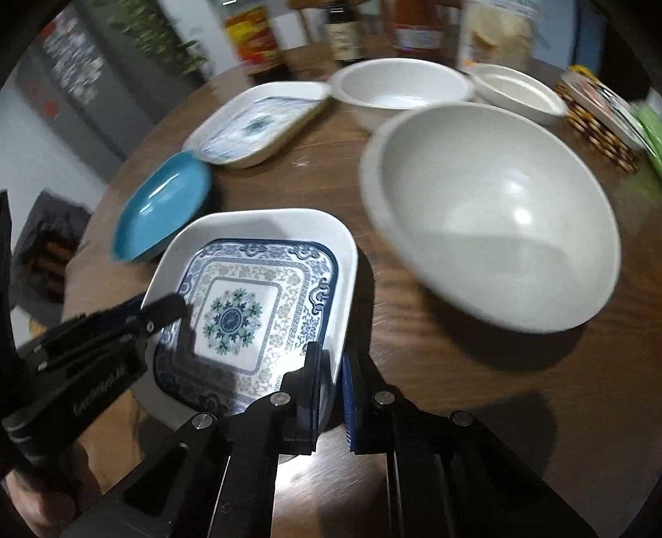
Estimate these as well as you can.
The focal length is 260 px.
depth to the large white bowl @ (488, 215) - 14.9cm.
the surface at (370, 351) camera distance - 14.4cm.
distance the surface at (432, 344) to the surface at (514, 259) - 8.0cm.
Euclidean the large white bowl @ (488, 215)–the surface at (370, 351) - 12.4cm.
